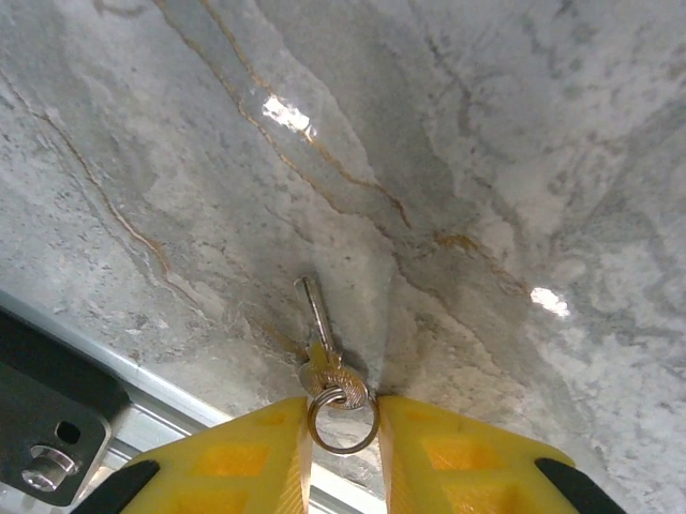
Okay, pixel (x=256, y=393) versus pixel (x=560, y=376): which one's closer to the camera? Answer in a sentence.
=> Depth-wise, of pixel (x=256, y=393) and pixel (x=560, y=376), the nearer is pixel (x=560, y=376).
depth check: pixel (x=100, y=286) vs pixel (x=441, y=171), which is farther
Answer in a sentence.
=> Checking pixel (x=100, y=286) against pixel (x=441, y=171), the farther from the camera turns out to be pixel (x=100, y=286).
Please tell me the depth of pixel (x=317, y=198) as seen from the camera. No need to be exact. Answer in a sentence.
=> The camera sees pixel (x=317, y=198) at a depth of 7 cm.
